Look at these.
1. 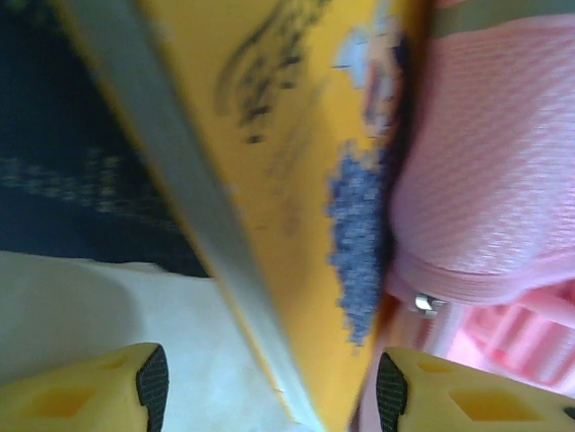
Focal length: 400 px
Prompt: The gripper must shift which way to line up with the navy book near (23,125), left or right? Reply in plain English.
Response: I'd say left.

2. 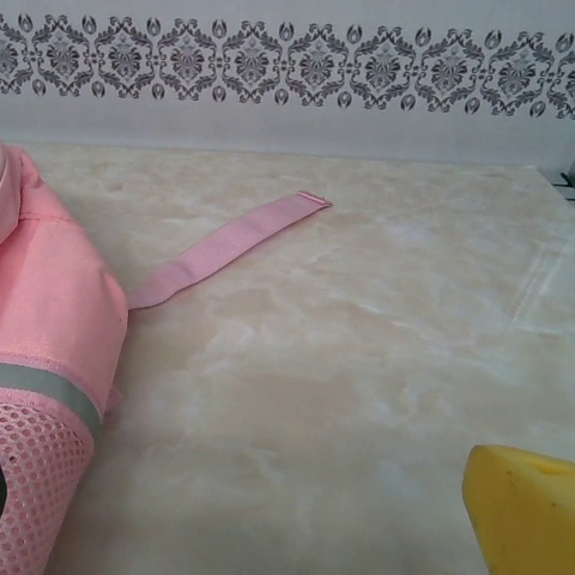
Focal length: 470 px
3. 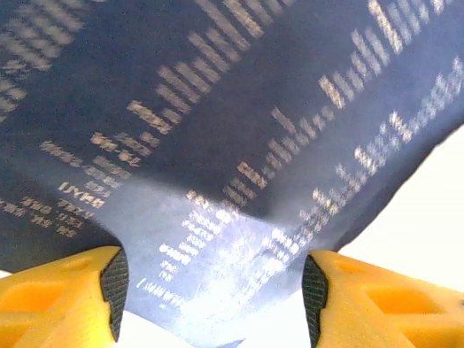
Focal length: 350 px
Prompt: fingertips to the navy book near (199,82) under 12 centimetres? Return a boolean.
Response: true

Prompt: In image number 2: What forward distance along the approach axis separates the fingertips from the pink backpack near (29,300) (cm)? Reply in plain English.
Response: Estimated 8.9 centimetres.

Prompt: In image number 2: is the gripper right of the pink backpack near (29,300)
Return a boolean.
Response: true

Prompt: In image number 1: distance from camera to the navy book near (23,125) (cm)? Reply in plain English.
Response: That's 6.1 centimetres.

